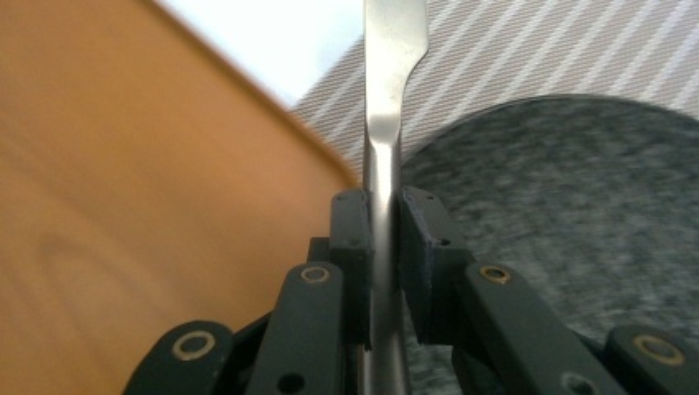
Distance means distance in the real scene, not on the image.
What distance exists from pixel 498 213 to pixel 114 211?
176 millimetres

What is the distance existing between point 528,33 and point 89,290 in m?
0.246

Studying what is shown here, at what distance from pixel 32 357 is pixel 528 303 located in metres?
0.208

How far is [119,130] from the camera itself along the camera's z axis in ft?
0.589

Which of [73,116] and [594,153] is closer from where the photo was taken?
[594,153]

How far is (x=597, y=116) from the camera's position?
0.147 metres

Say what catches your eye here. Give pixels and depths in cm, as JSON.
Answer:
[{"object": "wooden tray", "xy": [124, 204], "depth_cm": 17.2}, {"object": "flat steel utensil", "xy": [388, 99], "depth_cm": 10.3}, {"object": "dark grey plate", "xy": [559, 214], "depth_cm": 14.7}]

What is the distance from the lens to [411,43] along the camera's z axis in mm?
104

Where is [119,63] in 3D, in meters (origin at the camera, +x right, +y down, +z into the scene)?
(-0.121, -0.071, 0.187)

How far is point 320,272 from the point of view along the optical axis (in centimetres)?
7.2

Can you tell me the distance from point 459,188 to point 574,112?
5.8 cm

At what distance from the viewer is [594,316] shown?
0.141 m

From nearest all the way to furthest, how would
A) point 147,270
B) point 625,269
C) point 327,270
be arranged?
point 327,270 < point 625,269 < point 147,270

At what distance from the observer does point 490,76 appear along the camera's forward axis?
176 millimetres

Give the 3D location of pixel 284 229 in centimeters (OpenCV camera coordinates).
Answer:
(-3.0, 1.5, 16.5)

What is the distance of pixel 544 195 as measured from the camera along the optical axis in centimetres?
14.8

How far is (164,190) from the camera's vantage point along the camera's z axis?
6.77 inches

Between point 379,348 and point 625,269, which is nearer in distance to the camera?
point 379,348
